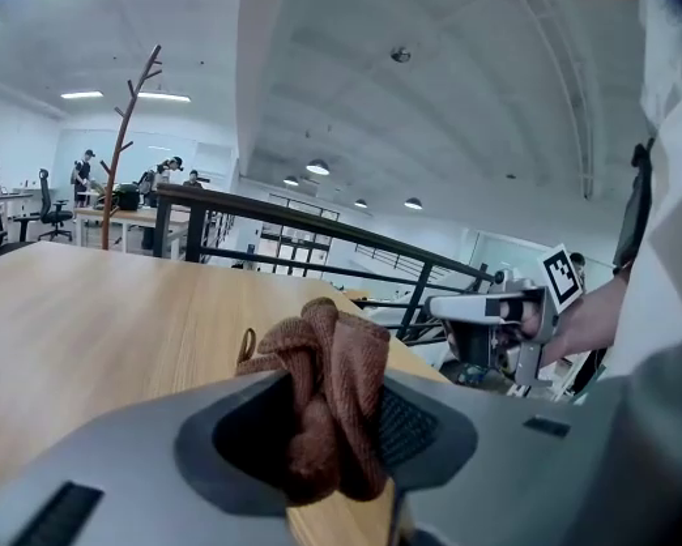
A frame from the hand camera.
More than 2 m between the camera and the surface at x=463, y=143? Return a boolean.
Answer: True
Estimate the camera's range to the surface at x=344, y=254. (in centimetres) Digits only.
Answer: 825.4
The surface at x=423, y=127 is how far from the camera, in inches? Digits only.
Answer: 131.4
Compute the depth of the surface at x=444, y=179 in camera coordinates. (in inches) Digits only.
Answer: 192.4
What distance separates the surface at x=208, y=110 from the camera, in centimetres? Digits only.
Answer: 309.4
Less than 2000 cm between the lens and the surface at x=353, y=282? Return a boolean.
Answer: True
